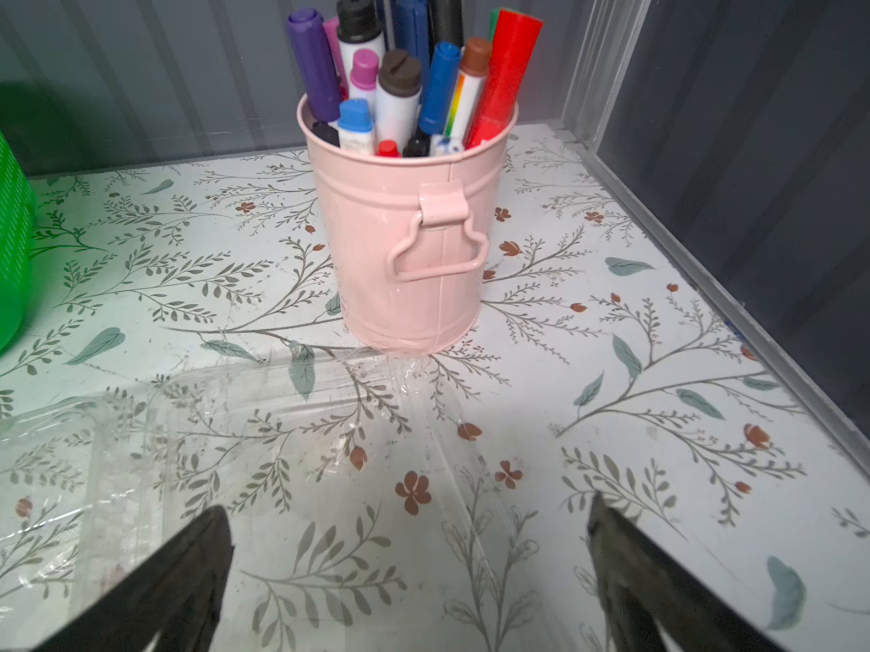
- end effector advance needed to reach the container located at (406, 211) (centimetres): 9.7
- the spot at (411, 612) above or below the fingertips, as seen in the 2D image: below
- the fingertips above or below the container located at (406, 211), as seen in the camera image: below
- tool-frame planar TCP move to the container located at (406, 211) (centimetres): left: 0.4, then up: 5.6
